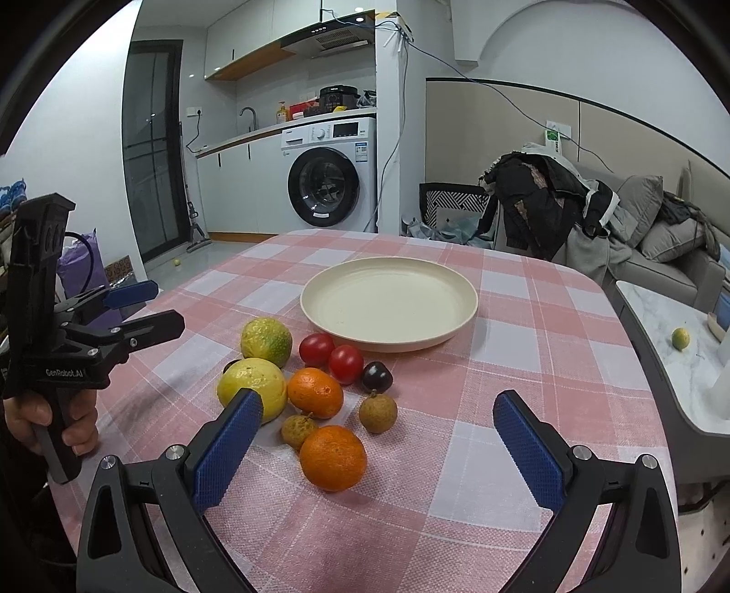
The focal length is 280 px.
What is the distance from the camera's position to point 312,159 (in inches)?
53.19

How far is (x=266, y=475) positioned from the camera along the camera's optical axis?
0.489 ft

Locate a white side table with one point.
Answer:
(675, 365)

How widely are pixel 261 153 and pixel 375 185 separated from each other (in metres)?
0.881

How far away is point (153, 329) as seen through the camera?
130 mm

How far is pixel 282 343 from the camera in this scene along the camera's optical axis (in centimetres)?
22.0

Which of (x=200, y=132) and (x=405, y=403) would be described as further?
(x=200, y=132)

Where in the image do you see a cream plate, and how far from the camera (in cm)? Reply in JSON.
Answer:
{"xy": [389, 304], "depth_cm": 32.3}

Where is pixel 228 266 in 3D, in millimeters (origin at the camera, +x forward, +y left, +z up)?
(454, 273, 89)

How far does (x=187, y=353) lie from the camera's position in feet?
0.824

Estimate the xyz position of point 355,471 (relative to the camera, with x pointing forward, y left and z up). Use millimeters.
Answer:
(134, 12, -84)

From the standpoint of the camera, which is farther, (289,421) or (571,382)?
(571,382)

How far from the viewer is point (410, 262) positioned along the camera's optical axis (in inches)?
14.86

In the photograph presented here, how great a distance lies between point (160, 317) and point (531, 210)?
107.0 cm

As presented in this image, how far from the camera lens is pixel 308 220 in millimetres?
1521

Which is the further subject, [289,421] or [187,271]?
[187,271]

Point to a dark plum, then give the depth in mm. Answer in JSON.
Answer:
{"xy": [377, 377], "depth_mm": 205}

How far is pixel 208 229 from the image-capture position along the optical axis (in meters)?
2.115

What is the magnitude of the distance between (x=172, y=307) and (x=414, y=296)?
1.161 ft

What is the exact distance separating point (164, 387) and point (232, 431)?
0.673 feet
